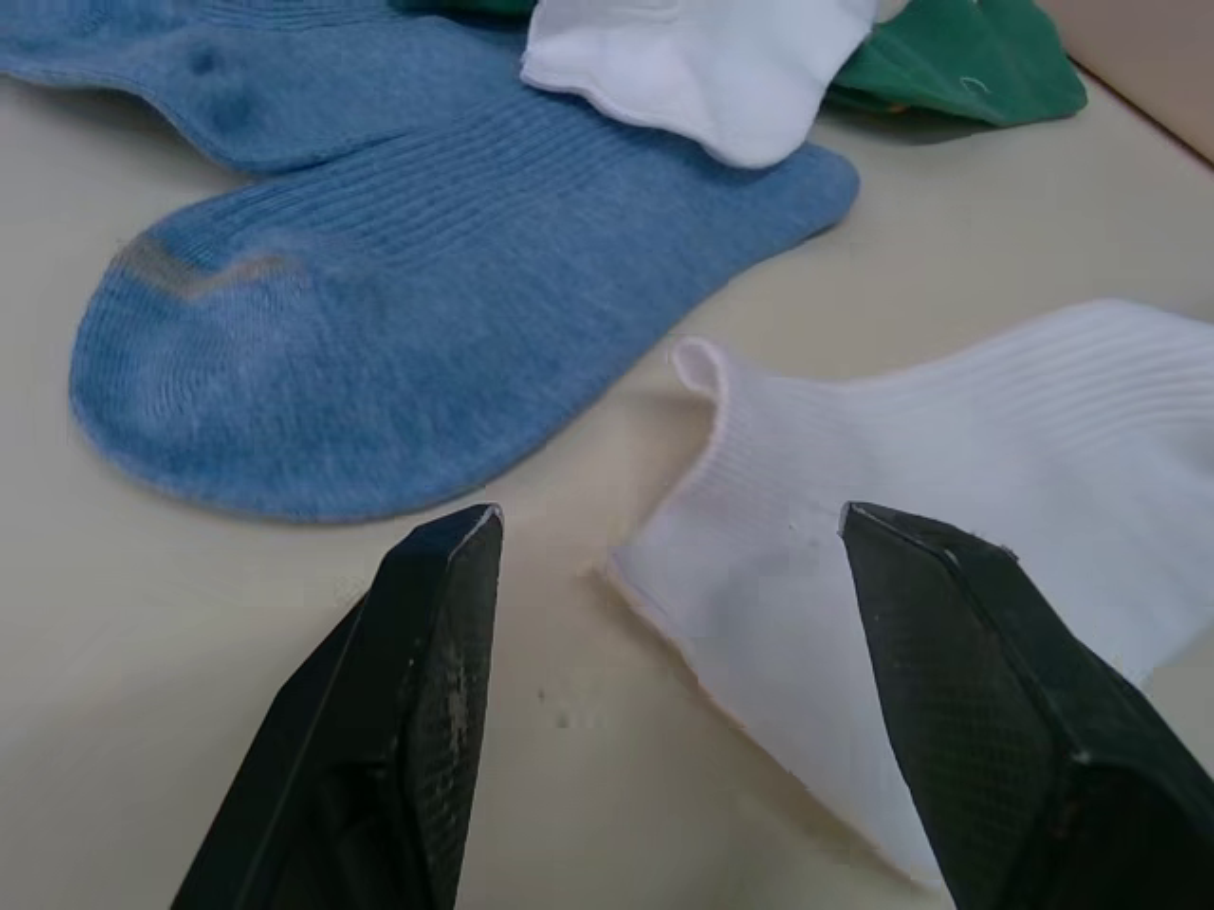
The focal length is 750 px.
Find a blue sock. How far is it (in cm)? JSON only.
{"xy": [275, 86], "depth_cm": 15.8}
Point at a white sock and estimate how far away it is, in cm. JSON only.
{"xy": [731, 74], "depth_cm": 20.9}
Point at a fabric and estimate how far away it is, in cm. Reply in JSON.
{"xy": [983, 61], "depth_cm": 31.9}
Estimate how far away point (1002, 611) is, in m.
0.066
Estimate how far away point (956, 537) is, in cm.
7.8
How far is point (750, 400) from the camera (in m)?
0.135
